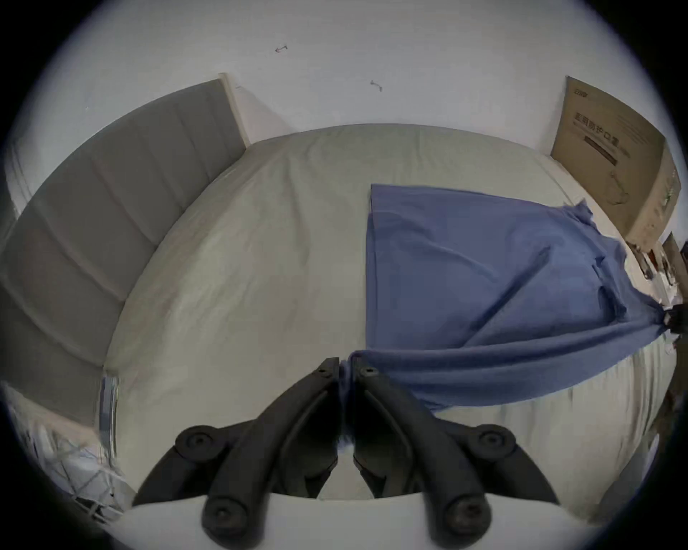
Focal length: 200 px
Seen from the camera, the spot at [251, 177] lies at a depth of 47.2 cm.
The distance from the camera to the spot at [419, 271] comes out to 22.8 cm.
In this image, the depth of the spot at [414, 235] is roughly 26.1 cm.
